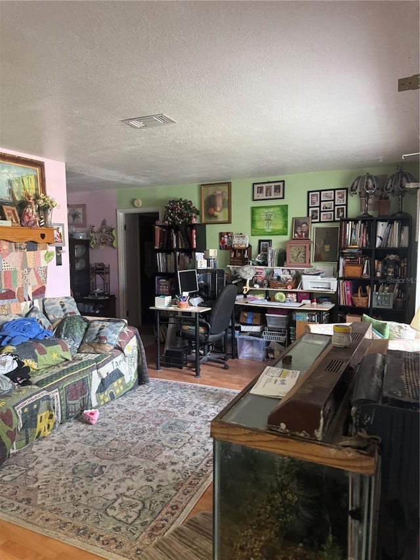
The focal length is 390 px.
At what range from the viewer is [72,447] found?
2752mm

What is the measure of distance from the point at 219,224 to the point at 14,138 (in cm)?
285

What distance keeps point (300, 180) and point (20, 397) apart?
3883mm

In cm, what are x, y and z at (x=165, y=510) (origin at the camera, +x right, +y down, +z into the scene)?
(-25, 127, 212)

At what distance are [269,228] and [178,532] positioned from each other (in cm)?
384

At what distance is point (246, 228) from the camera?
207 inches

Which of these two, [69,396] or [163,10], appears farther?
[69,396]

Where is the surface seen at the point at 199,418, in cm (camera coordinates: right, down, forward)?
(-8, 116, 322)

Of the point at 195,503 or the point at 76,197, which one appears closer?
the point at 195,503

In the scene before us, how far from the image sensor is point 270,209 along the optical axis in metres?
5.07

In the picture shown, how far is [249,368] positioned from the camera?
4.54 meters

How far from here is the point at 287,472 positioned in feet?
3.29

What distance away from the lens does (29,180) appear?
3.92 m

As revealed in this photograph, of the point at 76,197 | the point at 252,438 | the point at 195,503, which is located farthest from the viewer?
the point at 76,197

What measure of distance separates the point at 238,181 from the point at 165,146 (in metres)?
1.94

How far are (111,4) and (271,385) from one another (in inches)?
59.9

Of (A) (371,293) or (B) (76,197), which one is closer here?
(A) (371,293)

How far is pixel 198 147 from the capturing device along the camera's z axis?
351 centimetres

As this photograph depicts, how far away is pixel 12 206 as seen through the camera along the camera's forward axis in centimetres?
370

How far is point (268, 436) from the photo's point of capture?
101 centimetres

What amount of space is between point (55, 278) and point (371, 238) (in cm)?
353

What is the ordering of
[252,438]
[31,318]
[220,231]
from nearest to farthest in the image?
1. [252,438]
2. [31,318]
3. [220,231]

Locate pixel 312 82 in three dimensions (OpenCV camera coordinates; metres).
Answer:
(0.56, -1.08, 2.11)
